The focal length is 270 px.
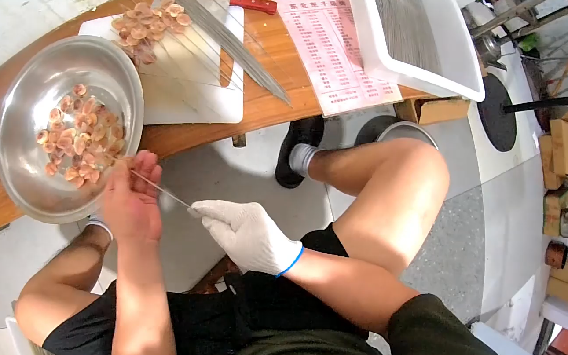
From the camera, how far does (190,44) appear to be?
0.464 m

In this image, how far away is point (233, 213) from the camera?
0.333m

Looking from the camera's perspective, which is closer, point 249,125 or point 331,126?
point 249,125

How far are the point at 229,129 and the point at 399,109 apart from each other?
24.63 inches

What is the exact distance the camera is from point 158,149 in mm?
468

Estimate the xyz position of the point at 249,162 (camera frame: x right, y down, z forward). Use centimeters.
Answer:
(-10.0, -4.4, 78.5)

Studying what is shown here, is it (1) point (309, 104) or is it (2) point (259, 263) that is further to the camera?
(1) point (309, 104)

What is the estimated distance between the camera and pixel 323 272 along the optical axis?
1.112 feet

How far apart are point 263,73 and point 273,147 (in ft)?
1.076

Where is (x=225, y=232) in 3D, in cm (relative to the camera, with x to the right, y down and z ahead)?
(-7.4, 7.0, 33.2)

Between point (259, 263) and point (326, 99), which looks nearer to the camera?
point (259, 263)

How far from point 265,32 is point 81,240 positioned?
59.6 cm

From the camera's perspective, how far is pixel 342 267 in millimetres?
344

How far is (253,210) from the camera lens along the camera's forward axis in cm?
34.1

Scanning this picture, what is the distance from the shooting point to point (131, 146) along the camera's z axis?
356 millimetres

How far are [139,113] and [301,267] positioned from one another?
322 millimetres

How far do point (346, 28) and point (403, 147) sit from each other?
325mm

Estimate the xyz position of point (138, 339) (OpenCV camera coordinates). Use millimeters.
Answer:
(-171, 193, 248)

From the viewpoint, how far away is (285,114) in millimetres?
502

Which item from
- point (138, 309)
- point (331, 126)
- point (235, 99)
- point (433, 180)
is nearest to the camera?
point (138, 309)

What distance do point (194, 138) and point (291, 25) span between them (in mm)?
321

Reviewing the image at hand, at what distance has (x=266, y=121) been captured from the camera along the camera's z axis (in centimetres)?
49.7

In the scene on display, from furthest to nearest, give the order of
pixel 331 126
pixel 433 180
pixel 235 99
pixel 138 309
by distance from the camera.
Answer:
pixel 331 126
pixel 235 99
pixel 433 180
pixel 138 309
